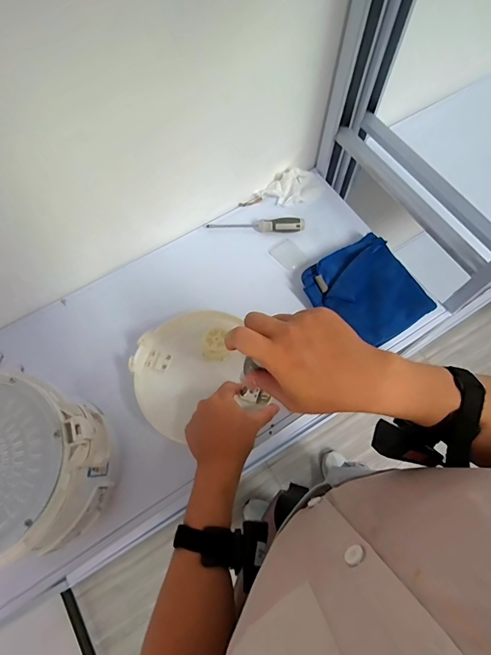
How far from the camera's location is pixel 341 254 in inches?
25.79

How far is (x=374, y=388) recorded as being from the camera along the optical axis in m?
0.311

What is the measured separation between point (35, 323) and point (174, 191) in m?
0.364

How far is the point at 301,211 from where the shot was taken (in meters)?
0.734

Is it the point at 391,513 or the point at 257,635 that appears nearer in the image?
the point at 257,635

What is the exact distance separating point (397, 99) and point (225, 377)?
23.23 inches

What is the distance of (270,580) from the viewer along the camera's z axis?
1.015ft

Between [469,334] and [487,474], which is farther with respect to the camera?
[469,334]

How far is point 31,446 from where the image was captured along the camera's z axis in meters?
0.394

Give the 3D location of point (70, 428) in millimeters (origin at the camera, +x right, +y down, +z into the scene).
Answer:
(-188, 108, 398)

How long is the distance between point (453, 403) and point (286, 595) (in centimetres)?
20.8

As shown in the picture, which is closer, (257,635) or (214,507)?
(257,635)

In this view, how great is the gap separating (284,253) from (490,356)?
163.6cm

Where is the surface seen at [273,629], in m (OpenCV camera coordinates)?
(0.020, 0.212, 0.260)

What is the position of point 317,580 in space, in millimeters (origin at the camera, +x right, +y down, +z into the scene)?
(53, 186, 272)

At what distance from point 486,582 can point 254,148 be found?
713 mm

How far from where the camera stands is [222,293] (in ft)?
2.460

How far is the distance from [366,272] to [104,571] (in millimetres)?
1425

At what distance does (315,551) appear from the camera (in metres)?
0.304

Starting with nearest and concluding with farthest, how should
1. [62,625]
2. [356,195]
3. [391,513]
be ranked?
[391,513]
[356,195]
[62,625]

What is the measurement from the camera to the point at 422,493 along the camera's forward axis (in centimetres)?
29.8

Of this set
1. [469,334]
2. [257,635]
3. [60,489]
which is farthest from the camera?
[469,334]

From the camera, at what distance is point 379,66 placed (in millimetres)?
608
